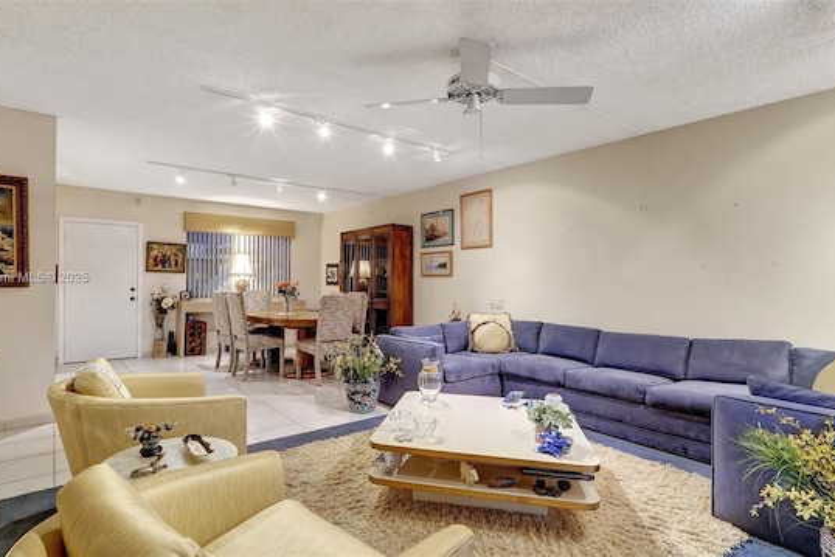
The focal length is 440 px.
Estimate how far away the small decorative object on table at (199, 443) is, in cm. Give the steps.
Endpoints: (185, 435), (212, 453)
True span: about 13.7 cm
Span in the image = sqrt((212 - 185)^2 + (453 - 435)^2) = 32 px
Depth = focal length * true span / span in the image = 440 * 13.7 / 32 = 188.4 cm
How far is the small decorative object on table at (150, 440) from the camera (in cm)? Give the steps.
Endpoints: (126, 429), (172, 429)
True span: about 18.3 cm
Span in the image = 172 - 126 = 46 px
Depth = focal length * true span / span in the image = 440 * 18.3 / 46 = 175.0 cm
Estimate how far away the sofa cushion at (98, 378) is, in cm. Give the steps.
Endpoints: (72, 385), (128, 389)
True span: about 26.0 cm
Span in the image = sqrt((128 - 72)^2 + (389 - 385)^2) = 56 px
Depth = focal length * true span / span in the image = 440 * 26.0 / 56 = 204.3 cm
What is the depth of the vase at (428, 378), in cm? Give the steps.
Endpoints: (430, 358), (430, 403)
True span: about 29.2 cm
Span in the image = 403 - 358 = 45 px
Depth = focal length * true span / span in the image = 440 * 29.2 / 45 = 285.5 cm
